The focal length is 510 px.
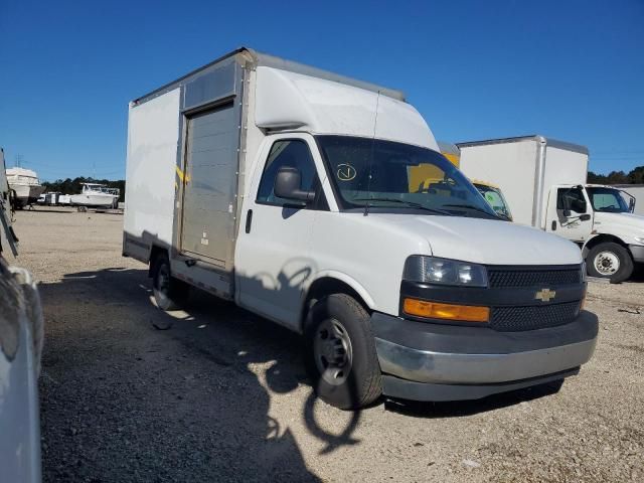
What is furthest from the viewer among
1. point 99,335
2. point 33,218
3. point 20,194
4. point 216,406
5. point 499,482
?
point 33,218

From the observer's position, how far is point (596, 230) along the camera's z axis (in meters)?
11.9

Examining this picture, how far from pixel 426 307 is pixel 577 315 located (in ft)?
4.83

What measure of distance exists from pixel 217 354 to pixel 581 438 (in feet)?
10.6

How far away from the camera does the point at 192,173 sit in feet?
19.7

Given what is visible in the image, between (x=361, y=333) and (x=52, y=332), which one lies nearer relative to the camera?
(x=361, y=333)

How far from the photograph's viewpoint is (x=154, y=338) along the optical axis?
5555mm

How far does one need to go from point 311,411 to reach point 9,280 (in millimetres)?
2603

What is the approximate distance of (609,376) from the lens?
5039 millimetres

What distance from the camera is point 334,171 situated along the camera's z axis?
416 centimetres

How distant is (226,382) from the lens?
14.2 ft

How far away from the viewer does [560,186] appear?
41.7 feet

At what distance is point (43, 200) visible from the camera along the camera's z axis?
42.9 m

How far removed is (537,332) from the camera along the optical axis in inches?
139

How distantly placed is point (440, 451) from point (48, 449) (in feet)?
8.00

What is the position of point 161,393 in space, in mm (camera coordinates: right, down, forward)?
(-1270, 1206, 4051)

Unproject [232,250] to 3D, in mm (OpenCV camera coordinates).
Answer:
(-875, 84, 5031)

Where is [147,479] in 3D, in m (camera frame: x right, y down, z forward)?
(-0.98, 1.33, 2.87)

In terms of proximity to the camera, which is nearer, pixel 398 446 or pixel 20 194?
pixel 398 446

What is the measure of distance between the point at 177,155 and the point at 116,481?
420cm

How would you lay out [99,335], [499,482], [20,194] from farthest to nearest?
[20,194], [99,335], [499,482]

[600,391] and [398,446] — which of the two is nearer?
[398,446]

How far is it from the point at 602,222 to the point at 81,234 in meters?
16.5
